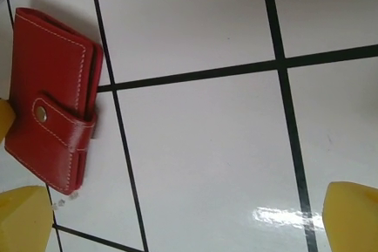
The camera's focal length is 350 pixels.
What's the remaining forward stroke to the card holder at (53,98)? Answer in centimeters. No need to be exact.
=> 11
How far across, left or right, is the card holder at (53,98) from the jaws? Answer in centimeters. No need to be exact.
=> left 8
